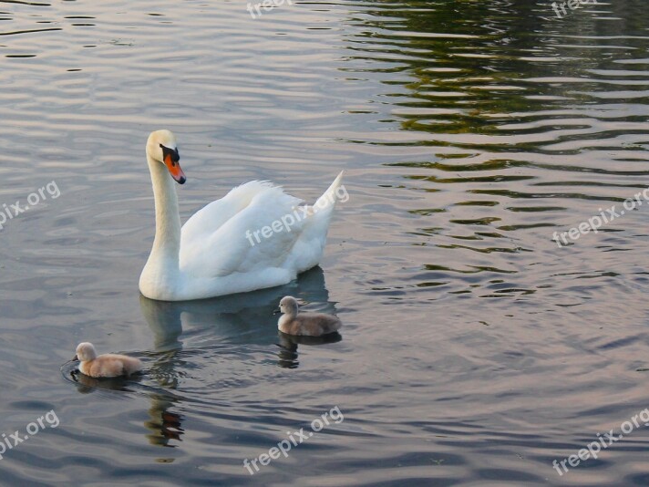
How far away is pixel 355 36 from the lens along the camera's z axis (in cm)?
2244

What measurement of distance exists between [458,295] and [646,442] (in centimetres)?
286

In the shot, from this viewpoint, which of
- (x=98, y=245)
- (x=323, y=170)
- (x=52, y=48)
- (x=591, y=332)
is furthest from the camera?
(x=52, y=48)

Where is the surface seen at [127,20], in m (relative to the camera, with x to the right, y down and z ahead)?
(-3.95, -4.46, 23.76)

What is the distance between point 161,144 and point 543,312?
149 inches

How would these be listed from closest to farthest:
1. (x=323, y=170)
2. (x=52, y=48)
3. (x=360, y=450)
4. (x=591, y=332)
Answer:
1. (x=360, y=450)
2. (x=591, y=332)
3. (x=323, y=170)
4. (x=52, y=48)

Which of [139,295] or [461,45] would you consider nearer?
[139,295]

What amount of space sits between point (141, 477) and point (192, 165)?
25.1 feet

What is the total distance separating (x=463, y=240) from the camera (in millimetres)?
12171

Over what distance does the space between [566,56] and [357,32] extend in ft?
13.9

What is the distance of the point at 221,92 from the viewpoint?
18.5 metres

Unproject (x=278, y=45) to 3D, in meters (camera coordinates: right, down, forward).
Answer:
(-0.85, -3.64, 21.84)

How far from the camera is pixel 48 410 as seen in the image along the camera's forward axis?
28.8 ft

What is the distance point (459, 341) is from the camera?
32.3 ft

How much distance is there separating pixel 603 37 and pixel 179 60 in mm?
8043

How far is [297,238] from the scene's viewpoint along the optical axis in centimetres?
1205

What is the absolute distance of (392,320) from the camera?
10.3 m

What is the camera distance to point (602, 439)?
27.3ft

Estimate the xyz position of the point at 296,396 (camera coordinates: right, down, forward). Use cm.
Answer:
(-21, 115, 894)

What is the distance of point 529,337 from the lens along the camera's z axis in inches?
390

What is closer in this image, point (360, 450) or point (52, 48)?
point (360, 450)

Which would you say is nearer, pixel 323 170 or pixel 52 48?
pixel 323 170

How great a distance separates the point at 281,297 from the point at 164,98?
24.3 ft
